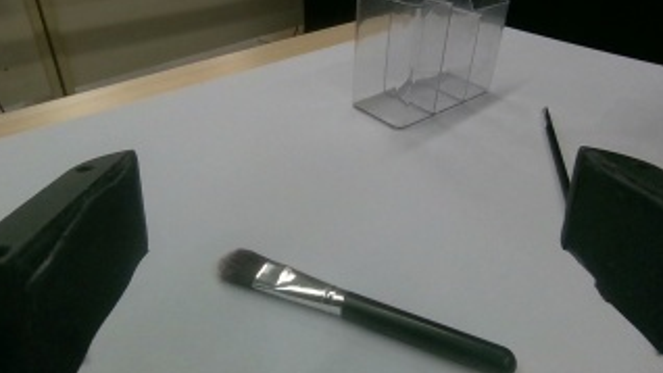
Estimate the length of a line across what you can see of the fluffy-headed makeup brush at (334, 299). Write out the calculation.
Physical size: about 14.1 cm
Opposite edges: (221, 260), (516, 363)
Apparent size = sqrt((516 - 221)^2 + (363 - 260)^2) = 312 px
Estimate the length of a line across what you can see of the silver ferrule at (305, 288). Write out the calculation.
Physical size: about 4.5 cm
Opposite edges: (258, 273), (343, 300)
Apparent size = sqrt((343 - 258)^2 + (300 - 273)^2) = 89 px
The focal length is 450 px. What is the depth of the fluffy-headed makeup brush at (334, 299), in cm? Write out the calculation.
Distance = focal length * physical size / apparent size = 450 * 14.1 / 312 = 20.3 cm
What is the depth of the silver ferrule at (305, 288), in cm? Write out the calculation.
Distance = focal length * physical size / apparent size = 450 * 4.5 / 89 = 22.8 cm
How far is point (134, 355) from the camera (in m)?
0.192
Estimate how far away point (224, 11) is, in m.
1.669
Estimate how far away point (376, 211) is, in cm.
27.3
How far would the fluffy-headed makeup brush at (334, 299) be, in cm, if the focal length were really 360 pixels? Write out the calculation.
Distance = focal length * physical size / apparent size = 360 * 14.1 / 312 = 16.3 cm
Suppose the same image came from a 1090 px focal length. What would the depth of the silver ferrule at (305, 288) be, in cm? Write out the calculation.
Distance = focal length * physical size / apparent size = 1090 * 4.5 / 89 = 55.1 cm
